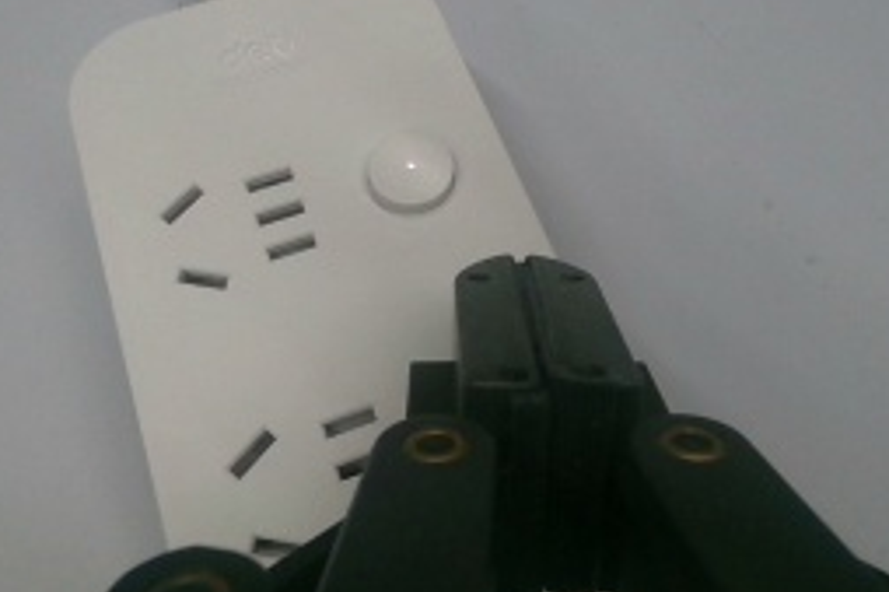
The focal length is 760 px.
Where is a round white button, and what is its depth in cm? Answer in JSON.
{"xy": [407, 173], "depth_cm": 12.3}
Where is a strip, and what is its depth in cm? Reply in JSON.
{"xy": [274, 257], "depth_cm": 11.8}
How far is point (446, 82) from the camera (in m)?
0.132
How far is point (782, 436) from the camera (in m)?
0.142
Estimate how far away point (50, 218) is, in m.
0.154
